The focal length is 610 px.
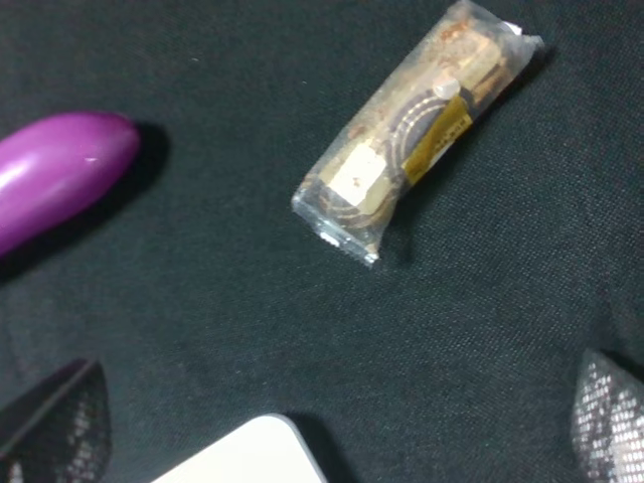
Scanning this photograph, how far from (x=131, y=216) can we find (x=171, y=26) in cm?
10.8

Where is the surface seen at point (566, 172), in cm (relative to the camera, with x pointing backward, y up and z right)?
(-29.5, 3.4, 11.6)

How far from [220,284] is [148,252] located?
4.5 centimetres

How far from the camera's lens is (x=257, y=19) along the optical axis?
0.333 metres

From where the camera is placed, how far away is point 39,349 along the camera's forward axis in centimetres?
34.1

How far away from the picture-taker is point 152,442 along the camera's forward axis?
1.063 ft

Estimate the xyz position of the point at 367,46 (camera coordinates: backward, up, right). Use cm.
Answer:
(-31.9, 10.2, 2.3)

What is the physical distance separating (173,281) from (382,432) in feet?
0.439

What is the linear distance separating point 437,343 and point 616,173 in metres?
0.116

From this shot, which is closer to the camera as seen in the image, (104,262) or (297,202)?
(297,202)

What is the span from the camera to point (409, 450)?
0.981 feet

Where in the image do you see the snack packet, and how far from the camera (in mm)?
[418,130], 278 mm

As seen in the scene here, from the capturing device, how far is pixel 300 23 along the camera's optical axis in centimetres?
32.7

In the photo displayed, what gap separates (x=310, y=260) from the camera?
315 mm

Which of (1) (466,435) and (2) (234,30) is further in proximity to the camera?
(2) (234,30)

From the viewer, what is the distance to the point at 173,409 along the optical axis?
0.323m

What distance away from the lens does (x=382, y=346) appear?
1.001 ft

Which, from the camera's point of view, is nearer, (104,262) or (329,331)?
(329,331)
